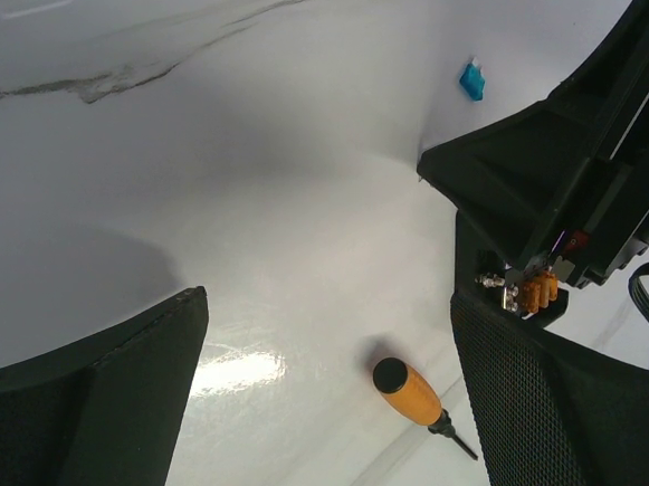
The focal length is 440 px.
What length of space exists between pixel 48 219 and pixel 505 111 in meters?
0.252

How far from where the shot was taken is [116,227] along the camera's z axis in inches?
5.57

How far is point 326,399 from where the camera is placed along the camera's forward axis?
0.215 metres

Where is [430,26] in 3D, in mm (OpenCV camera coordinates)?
(53, -108, 216)

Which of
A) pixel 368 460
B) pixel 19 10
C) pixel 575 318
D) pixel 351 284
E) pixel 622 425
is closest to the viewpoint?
pixel 622 425

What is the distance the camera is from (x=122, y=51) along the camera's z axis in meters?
0.133

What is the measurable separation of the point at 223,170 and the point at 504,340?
0.361 ft

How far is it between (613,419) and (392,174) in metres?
0.164

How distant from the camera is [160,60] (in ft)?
0.461

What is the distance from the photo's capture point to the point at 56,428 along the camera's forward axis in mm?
71

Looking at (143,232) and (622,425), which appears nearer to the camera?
(622,425)

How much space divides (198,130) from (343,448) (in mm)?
175

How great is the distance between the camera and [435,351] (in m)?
0.266

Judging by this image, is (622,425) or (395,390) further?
(395,390)

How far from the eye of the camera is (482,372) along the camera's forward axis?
120 mm

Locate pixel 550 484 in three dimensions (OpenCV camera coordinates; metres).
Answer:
(0.044, 0.047, 0.083)

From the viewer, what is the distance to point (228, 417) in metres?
0.181

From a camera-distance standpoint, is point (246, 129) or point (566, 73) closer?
point (246, 129)

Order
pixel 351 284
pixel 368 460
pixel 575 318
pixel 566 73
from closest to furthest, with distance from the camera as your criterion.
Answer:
pixel 351 284, pixel 368 460, pixel 566 73, pixel 575 318

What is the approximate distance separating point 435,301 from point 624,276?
343 millimetres

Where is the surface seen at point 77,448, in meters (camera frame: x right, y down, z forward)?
(-0.043, 0.036, 0.077)

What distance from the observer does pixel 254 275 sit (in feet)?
0.581
